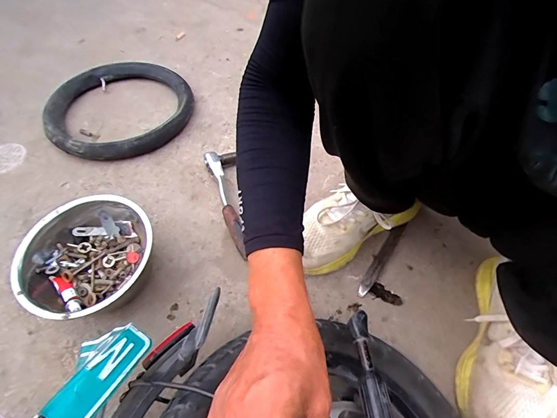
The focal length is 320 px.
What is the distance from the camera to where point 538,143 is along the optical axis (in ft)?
0.698

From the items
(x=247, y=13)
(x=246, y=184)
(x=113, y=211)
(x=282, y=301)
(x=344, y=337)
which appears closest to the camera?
(x=282, y=301)

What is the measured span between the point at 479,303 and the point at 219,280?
0.401 m

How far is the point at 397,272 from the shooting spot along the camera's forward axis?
52.6cm

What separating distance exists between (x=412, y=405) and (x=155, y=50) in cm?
102.2

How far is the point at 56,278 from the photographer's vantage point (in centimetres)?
46.7

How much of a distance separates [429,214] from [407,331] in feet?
0.728

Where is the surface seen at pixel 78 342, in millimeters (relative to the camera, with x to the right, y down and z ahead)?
(-280, 187, 449)

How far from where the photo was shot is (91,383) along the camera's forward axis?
26.1 cm

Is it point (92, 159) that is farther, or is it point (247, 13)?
point (247, 13)

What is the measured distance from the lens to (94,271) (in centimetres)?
47.9

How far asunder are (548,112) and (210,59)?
2.827 feet

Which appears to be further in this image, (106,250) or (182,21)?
(182,21)

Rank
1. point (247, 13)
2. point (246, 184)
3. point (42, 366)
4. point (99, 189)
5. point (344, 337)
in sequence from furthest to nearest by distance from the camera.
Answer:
point (247, 13), point (99, 189), point (42, 366), point (344, 337), point (246, 184)

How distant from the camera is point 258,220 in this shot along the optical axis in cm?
28.8

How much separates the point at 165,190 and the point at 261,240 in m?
0.389

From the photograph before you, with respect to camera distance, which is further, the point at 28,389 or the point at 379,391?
the point at 28,389

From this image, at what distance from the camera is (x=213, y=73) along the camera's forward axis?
856 millimetres

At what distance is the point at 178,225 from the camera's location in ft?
1.858

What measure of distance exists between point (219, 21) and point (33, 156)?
2.277ft

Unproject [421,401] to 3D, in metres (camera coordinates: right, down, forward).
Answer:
(0.160, 0.215, 0.360)

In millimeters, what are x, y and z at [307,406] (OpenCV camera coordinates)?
(21, 140, 228)

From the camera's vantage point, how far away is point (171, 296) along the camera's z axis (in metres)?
0.493
